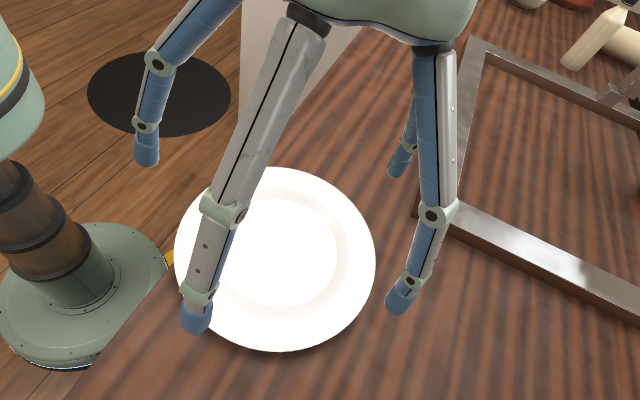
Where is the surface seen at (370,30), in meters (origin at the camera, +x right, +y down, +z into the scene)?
(0.140, -0.469, 0.908)

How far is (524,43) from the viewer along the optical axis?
1.101 metres

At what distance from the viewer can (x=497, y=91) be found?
0.879 meters

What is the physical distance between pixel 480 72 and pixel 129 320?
3.031ft

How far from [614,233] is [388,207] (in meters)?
0.490

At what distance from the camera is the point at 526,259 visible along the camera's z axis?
1.749 feet

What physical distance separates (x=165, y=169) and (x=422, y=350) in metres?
1.487

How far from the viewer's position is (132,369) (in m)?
0.357

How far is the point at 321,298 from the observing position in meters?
0.440

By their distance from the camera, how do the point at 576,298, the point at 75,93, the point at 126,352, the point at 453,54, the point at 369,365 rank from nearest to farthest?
the point at 453,54
the point at 126,352
the point at 369,365
the point at 576,298
the point at 75,93

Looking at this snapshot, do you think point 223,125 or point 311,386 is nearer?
point 311,386

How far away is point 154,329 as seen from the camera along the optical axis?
0.384 metres

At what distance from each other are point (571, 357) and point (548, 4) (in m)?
1.518

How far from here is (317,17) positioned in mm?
99

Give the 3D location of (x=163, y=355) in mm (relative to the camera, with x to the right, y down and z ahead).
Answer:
(-177, 176, 371)

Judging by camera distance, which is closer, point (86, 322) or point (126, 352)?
point (126, 352)

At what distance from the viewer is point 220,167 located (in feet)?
0.376

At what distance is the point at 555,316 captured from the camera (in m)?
0.520

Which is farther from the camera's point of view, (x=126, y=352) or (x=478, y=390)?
(x=478, y=390)

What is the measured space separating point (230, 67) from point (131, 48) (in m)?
0.592

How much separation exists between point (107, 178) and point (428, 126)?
1695mm

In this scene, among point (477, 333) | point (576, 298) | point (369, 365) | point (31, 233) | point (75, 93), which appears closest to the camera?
point (369, 365)

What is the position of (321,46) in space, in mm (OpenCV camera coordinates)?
(0, -48, 103)
